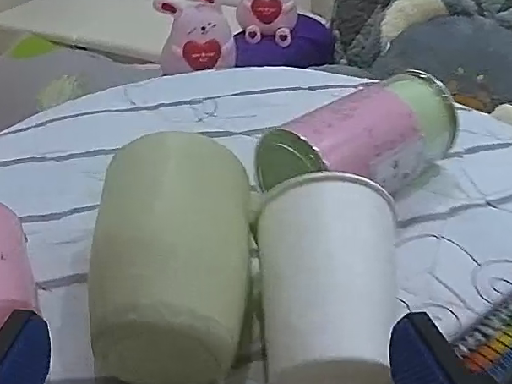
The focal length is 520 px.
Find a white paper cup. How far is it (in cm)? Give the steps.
Position in the image: (327, 227)
Endpoints: (262, 294), (396, 289)
Apparent span = √((396 - 262)² + (294 - 289)²) = 134 px
Real span ≈ 5.5 cm
Distance from the camera = focal length × real span / apparent span = 520 × 5.5 / 134 = 21.3 cm
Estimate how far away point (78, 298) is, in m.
0.26
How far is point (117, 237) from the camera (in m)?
0.21
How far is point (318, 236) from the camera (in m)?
0.21
